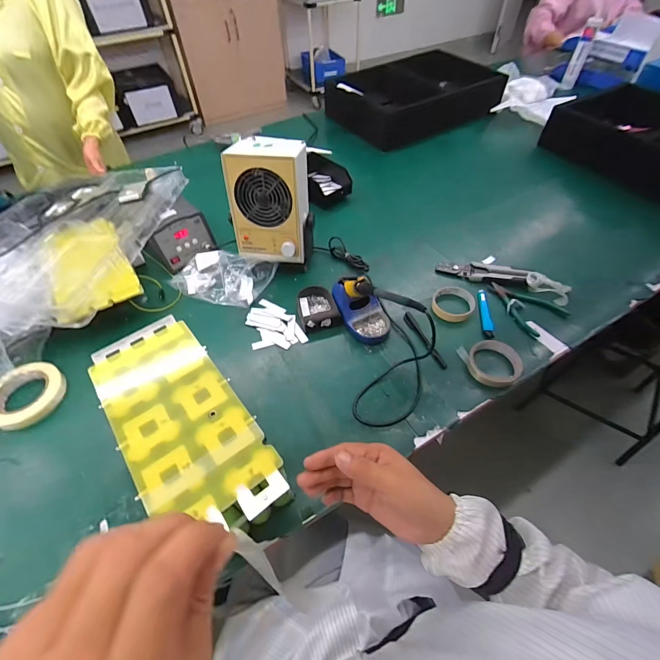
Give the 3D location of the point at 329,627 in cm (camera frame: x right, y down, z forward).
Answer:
(0.0, 38.4, 44.8)

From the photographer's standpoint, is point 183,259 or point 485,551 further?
point 183,259

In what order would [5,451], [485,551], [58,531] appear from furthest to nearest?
1. [5,451]
2. [58,531]
3. [485,551]

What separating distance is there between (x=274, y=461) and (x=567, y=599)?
310 mm

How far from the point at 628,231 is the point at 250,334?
2.910 feet

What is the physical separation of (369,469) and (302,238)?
50.6cm

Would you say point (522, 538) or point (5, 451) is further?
point (5, 451)

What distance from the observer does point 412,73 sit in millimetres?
1235

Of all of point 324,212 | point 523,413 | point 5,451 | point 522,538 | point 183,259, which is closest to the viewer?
point 522,538

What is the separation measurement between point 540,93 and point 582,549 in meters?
1.764

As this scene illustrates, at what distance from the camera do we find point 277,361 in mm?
637

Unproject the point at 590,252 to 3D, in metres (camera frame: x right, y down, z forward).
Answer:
(0.666, -0.198, 0.889)

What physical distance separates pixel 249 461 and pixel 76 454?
1.137ft

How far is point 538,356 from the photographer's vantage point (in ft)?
2.056

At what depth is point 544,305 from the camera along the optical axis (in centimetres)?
69.1

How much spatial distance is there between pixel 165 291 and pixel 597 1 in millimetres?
2135

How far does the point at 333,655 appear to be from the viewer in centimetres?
42.9

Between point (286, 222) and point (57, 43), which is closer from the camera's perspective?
point (286, 222)

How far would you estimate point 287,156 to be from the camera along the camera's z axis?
61.3cm

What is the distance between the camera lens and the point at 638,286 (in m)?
0.707

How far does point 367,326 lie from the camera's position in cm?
67.1

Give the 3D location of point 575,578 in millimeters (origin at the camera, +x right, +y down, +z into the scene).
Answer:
(241, 243, 340)

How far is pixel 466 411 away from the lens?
56.8cm
